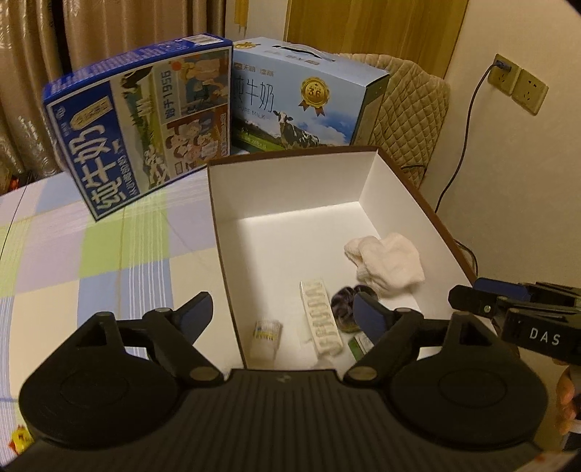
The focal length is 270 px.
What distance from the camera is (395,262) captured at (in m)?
0.312

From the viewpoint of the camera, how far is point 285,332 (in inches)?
11.94

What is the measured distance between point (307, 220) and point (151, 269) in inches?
9.43

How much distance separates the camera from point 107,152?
0.312 metres

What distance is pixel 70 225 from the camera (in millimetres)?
357

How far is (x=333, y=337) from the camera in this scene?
0.260 meters

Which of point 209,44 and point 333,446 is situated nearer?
point 333,446

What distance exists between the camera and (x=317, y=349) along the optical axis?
0.255 meters

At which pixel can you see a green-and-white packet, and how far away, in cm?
(360, 343), 27.2 cm

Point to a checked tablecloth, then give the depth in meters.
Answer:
[91, 254], 0.333 meters

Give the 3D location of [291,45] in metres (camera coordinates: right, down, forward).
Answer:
(0.012, -0.328, 0.399)

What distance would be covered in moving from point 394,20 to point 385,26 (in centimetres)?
3.1

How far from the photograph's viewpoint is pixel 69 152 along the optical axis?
0.265m

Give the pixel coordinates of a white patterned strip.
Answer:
(323, 320)

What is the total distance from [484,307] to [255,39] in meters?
0.539

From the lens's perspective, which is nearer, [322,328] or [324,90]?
[322,328]

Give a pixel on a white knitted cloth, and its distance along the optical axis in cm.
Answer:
[385,263], 31.0 cm

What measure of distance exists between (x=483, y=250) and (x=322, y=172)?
23.91 inches

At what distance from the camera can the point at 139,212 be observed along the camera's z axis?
1.287 feet

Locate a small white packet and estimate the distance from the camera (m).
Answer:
(267, 332), 0.275 m

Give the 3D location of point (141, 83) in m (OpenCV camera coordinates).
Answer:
(-0.187, -0.193, 0.282)

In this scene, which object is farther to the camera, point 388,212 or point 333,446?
point 388,212
